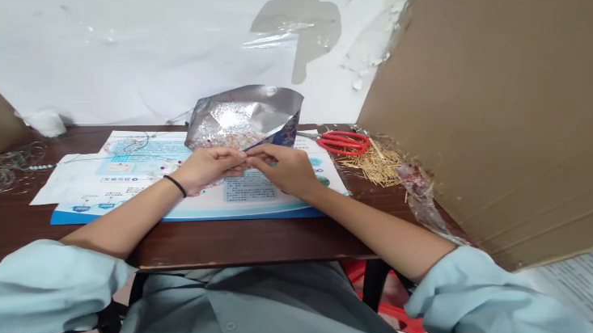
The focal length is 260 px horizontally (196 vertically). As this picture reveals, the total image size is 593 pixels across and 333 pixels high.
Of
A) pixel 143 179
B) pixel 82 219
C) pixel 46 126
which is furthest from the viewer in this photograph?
pixel 46 126

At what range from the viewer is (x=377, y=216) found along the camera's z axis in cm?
32.5

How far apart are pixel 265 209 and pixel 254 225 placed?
0.036 meters

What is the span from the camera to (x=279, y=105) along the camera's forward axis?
531 millimetres

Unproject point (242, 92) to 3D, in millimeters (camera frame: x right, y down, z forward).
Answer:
(-106, -187, 506)

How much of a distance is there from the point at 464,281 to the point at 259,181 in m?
0.297

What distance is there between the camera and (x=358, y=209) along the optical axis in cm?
33.0

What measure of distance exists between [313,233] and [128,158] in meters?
0.358

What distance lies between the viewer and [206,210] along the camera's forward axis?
1.138 feet

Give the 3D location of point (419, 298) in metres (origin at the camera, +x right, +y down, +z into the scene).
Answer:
(0.131, 0.189, 0.281)

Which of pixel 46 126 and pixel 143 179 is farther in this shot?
pixel 46 126

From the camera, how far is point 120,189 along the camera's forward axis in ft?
1.194

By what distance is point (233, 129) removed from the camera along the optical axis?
512mm

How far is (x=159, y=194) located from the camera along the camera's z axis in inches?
11.98

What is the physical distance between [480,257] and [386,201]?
14.9cm

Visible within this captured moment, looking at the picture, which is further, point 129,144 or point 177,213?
point 129,144

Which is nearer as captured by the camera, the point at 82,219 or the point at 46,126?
the point at 82,219

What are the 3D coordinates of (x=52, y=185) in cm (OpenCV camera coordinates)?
(-37.6, 3.7, 35.0)

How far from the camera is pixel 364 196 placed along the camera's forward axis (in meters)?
0.420

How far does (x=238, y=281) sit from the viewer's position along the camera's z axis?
37.9 centimetres

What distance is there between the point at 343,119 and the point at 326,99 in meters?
0.075

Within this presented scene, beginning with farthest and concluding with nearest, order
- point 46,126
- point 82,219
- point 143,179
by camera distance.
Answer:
point 46,126 → point 143,179 → point 82,219

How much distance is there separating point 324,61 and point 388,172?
0.288m
